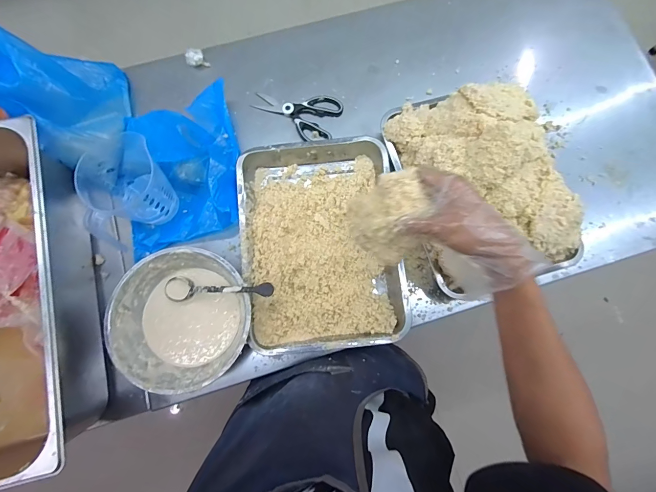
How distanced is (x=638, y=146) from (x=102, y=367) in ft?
3.765

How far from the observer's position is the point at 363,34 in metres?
0.714

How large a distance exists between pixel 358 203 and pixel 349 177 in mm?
224

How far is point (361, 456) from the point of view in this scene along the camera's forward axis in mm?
274

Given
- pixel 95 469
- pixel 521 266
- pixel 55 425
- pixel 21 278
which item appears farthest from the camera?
pixel 95 469

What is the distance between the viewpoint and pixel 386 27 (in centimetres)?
70.8

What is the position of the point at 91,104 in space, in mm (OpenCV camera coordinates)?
(-459, -275, 621)

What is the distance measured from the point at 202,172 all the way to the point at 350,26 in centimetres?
47.3

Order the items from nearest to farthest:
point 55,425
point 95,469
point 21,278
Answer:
point 55,425 < point 21,278 < point 95,469

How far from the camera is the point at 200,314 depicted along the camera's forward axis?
1.910ft

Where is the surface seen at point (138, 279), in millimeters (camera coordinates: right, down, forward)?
(-328, 58, 554)

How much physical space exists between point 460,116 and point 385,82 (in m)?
0.224

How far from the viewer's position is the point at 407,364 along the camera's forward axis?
563 millimetres

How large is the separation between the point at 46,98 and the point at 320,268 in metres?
0.573

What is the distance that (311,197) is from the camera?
0.629 meters

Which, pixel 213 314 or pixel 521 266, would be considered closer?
pixel 521 266

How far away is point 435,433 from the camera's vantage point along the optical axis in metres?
0.396

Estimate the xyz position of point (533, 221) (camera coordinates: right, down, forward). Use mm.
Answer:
(325, -39, 506)

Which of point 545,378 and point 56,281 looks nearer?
point 545,378

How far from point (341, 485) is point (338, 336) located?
346 mm

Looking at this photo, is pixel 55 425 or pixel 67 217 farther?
pixel 67 217

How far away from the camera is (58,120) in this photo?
585 millimetres

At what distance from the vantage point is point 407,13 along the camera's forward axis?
71.5cm
